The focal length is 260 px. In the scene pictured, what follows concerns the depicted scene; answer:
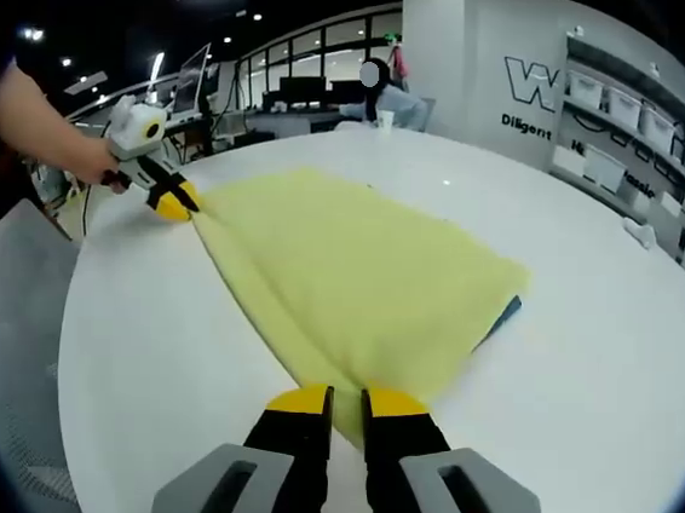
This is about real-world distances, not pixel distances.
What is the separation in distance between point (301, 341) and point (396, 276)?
0.287 ft

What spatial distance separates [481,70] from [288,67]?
13.669 feet

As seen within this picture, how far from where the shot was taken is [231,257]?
0.219m

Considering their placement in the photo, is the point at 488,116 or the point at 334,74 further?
the point at 334,74

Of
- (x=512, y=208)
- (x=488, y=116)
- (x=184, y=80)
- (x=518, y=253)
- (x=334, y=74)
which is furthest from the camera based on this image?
(x=334, y=74)

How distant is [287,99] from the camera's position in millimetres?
2427

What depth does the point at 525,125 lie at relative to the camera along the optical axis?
1702mm

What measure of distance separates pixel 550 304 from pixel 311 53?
532.9 cm

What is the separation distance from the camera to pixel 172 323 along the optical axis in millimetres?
154

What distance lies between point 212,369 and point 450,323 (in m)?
0.153

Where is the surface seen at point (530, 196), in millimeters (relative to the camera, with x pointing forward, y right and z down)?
(409, 381, -128)

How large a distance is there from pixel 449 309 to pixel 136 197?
581mm

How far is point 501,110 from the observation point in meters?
1.807

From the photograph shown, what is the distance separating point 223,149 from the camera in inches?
142.90

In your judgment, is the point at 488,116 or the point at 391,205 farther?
the point at 488,116

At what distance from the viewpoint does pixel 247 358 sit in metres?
0.137

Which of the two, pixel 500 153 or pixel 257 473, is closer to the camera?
pixel 257 473

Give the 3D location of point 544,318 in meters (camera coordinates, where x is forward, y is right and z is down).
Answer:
(0.158, 0.166, 0.048)

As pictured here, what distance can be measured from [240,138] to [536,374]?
3.036 meters

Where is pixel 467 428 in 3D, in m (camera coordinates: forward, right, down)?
(0.100, 0.066, 0.089)

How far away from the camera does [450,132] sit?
219.1 cm

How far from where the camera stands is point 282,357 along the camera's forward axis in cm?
13.9

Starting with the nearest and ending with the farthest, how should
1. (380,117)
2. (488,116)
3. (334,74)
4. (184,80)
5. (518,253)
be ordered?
(518,253) < (184,80) < (380,117) < (488,116) < (334,74)
